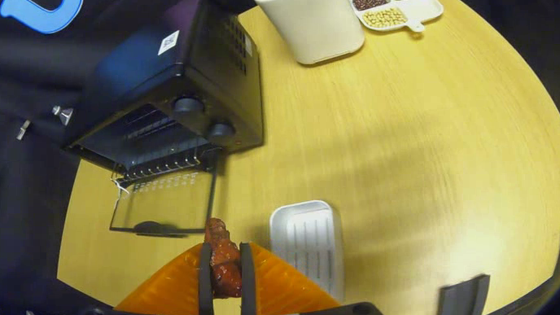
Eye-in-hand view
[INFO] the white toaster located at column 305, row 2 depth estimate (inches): 11.2
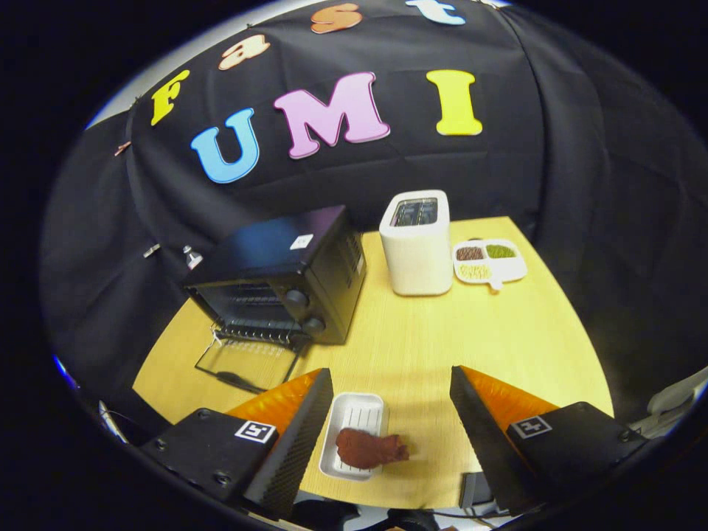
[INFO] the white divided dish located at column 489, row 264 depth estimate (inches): 17.2
